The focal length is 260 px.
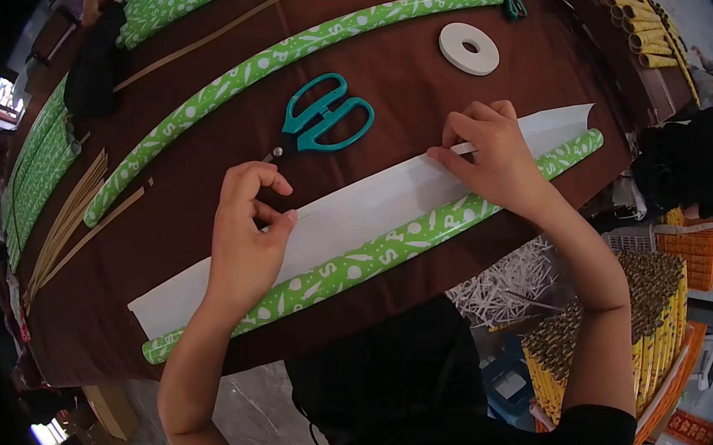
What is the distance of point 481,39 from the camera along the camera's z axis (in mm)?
254

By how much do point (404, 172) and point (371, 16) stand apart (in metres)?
0.192

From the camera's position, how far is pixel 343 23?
22.8 cm

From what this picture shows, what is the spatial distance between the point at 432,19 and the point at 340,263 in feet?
1.085

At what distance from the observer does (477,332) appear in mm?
1034

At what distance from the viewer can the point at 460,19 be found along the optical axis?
261 millimetres

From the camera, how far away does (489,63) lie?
256 millimetres

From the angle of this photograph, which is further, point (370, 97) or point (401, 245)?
point (370, 97)

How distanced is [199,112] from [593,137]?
1.649 ft

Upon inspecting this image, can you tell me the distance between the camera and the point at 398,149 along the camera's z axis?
0.863ft

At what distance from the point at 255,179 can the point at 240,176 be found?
0.044ft

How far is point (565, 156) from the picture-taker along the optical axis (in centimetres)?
23.7

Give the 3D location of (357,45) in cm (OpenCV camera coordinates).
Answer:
(-0.2, -20.8, 25.8)

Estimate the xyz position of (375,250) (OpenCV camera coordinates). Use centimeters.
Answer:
(1.7, 2.5, 23.1)

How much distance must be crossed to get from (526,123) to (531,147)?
0.032 m

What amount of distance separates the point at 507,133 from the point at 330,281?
203 mm

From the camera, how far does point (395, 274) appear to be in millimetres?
250

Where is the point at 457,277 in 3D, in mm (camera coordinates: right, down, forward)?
(111, 61, 269)

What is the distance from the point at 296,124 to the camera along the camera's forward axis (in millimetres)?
248
